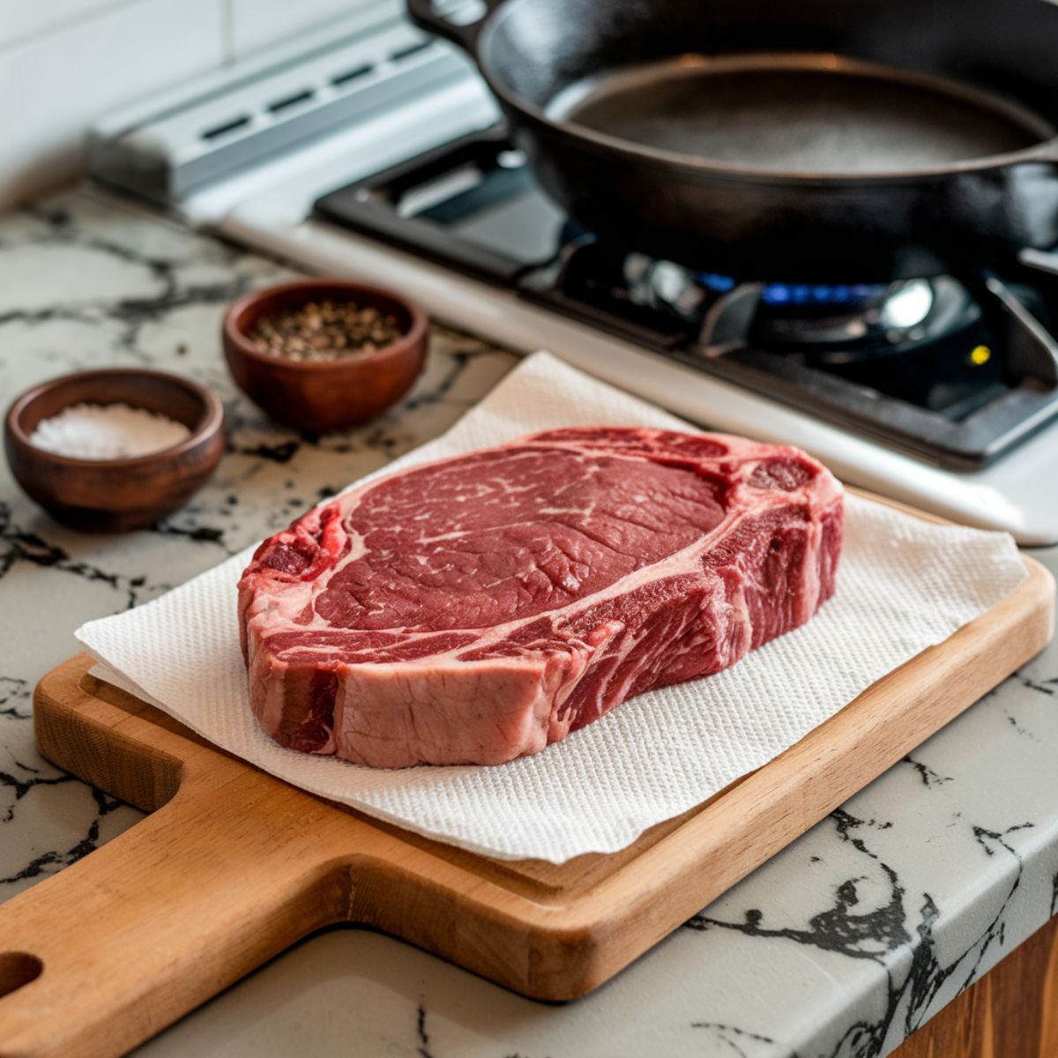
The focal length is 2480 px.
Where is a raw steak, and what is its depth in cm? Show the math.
Pixel: (531, 592)
Edge pixels: (248, 663), (840, 507)
Apparent span = sqrt((840 - 248)**2 + (663 - 507)**2) = 612 px
Real span ~ 19.5 cm
Depth = focal length * real span / apparent span = 2480 * 19.5 / 612 = 79.0 cm
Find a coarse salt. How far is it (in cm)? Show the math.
Pixel: (106, 432)
Edge pixels: (32, 434), (189, 432)
Apparent span = sqrt((189 - 32)**2 + (434 - 432)**2) = 157 px
Real span ~ 5.7 cm
Depth = focal length * real span / apparent span = 2480 * 5.7 / 157 = 90.0 cm
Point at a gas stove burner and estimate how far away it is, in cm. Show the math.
Pixel: (859, 318)
Edge pixels: (751, 327), (978, 312)
Apparent span = sqrt((978 - 751)**2 + (327 - 312)**2) = 227 px
Real span ~ 9.1 cm
Depth = focal length * real span / apparent span = 2480 * 9.1 / 227 = 99.4 cm
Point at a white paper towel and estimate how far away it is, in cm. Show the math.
Pixel: (636, 734)
Edge pixels: (109, 677), (1023, 576)
Apparent span = sqrt((1023 - 109)**2 + (677 - 576)**2) = 920 px
Real span ~ 29.4 cm
Depth = focal length * real span / apparent span = 2480 * 29.4 / 920 = 79.3 cm
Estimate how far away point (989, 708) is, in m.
0.826
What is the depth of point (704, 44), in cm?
110.9
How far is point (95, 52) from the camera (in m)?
1.124
